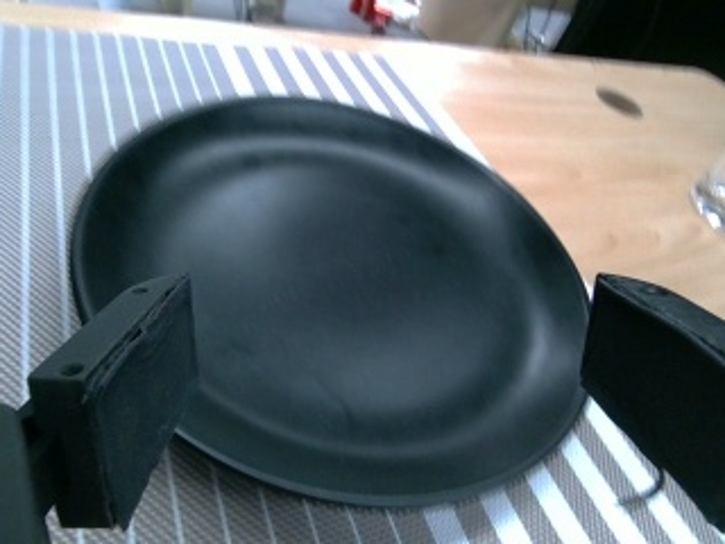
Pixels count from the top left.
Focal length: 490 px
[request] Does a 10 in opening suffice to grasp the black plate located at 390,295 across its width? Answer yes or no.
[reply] Yes
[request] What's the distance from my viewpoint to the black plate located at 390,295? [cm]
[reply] Approx. 21.8 cm
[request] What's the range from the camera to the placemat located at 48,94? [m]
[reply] Approx. 0.258 m
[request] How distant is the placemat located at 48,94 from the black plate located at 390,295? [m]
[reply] Approx. 0.209 m
